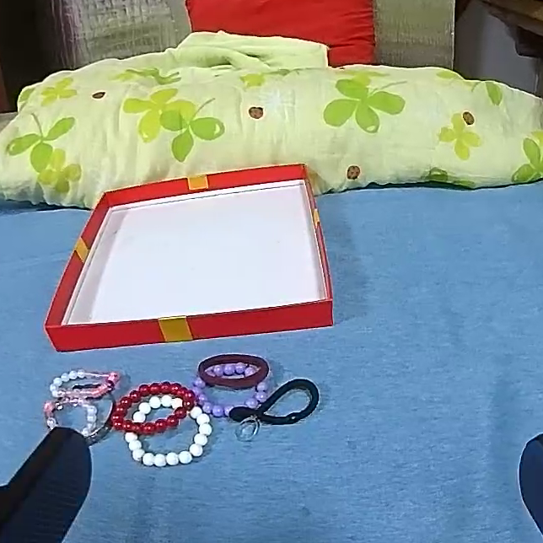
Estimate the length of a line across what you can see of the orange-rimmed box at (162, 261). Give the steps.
Real size ~ 28.4 cm
Edges: (64, 272), (323, 243)
Size in pixels = sqrt((323 - 64)**2 + (272 - 243)**2) = 261 px
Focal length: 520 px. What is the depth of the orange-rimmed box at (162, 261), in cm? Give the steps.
Depth = focal length * real size / size in pixels = 520 * 28.4 / 261 = 56.6 cm
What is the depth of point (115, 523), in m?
0.316
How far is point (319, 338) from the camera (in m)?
0.448
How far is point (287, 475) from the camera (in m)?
0.343
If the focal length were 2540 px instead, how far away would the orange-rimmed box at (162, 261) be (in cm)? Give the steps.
Depth = focal length * real size / size in pixels = 2540 * 28.4 / 261 = 276.4 cm
